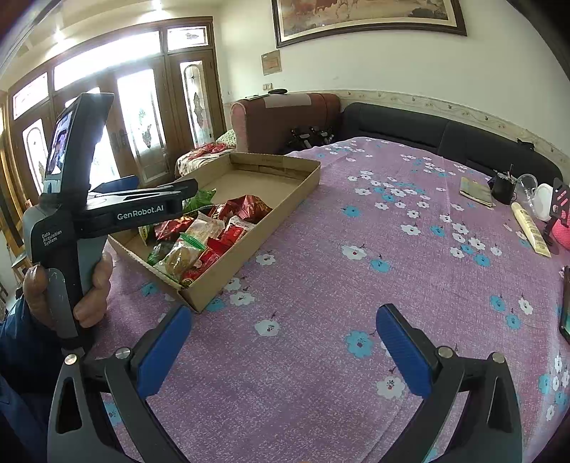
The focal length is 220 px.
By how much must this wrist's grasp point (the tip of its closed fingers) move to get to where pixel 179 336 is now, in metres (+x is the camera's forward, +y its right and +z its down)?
(-0.043, -0.050, 0.008)

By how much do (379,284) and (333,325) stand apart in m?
0.063

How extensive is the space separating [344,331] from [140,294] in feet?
0.676

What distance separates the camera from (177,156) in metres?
2.703

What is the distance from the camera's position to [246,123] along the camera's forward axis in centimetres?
121.4

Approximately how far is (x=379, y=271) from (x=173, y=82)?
336.7 centimetres

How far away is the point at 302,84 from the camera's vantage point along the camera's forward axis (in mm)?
1835

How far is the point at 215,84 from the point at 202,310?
11.706 feet

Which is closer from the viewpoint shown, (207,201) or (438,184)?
(207,201)

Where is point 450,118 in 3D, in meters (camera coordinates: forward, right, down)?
(1.038, 1.189, -0.873)

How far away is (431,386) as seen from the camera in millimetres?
48

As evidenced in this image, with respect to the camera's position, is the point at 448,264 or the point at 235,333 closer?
the point at 235,333

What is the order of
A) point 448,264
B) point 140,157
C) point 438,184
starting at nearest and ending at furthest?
1. point 448,264
2. point 438,184
3. point 140,157

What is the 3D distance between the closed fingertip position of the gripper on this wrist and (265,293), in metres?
0.069

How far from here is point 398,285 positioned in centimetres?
18.5

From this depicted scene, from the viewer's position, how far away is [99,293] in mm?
136

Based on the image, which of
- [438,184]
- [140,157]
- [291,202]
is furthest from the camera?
[140,157]

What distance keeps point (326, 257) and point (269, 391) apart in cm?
14.4

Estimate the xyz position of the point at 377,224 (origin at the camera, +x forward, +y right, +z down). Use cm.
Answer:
(26.5, 12.0, -2.1)

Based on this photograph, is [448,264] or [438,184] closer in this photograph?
[448,264]

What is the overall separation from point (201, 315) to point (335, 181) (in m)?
0.311

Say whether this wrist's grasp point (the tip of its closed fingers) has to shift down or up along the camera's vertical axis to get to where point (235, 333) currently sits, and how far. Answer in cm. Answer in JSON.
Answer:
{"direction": "down", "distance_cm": 3.7}

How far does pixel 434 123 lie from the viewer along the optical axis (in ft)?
3.394

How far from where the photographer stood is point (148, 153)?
2.391 meters

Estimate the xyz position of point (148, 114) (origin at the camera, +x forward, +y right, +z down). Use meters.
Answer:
(2.134, -1.814, -1.681)

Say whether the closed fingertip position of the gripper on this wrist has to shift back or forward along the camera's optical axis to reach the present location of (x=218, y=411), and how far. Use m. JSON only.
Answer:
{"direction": "back", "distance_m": 0.021}

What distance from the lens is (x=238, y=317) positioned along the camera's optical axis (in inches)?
6.78
